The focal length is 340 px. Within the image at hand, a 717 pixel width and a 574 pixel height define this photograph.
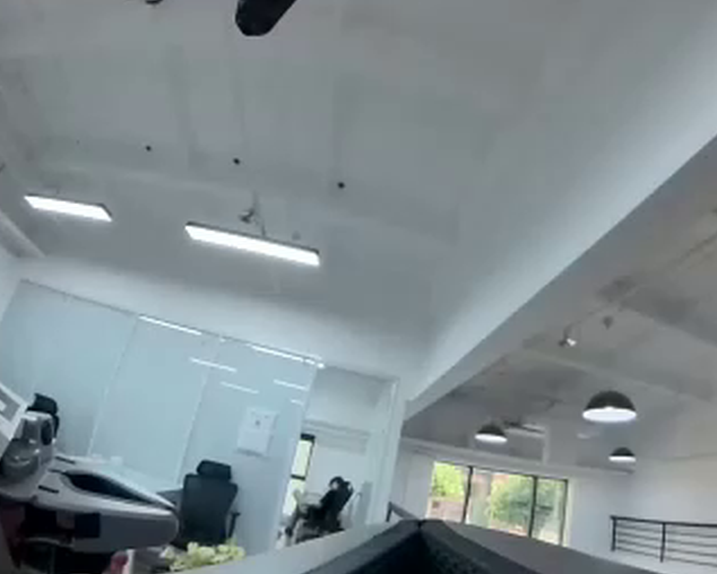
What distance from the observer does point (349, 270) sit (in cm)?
419.0

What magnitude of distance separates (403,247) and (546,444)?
14.509ft

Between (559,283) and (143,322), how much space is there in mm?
4051

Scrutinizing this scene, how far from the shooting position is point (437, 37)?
80.00 inches

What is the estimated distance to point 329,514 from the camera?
4.331 meters

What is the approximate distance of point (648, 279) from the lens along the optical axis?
9.634 feet

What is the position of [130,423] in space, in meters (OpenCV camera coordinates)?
(-2.427, 1.292, 3.185)

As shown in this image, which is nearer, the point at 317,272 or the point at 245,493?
the point at 245,493

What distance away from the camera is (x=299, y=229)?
379.7cm

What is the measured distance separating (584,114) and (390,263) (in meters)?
2.678

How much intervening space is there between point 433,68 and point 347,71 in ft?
2.008

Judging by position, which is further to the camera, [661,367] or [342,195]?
[661,367]

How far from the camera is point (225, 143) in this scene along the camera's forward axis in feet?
10.503

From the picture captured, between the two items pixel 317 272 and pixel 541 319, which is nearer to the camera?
pixel 541 319

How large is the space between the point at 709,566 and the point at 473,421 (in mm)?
5571

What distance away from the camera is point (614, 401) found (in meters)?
2.478

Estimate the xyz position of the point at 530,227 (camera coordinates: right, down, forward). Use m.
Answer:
(0.887, -0.344, 1.669)

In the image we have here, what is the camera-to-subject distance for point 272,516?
9.721 feet

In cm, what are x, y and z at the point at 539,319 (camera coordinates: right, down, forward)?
(90.9, 14.6, 156.9)

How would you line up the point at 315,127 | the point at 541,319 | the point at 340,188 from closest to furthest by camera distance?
the point at 541,319
the point at 315,127
the point at 340,188

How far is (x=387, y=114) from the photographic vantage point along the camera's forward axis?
260.0cm

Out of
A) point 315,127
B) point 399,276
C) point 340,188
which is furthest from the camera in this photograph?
point 399,276

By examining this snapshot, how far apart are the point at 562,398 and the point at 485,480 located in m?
2.460
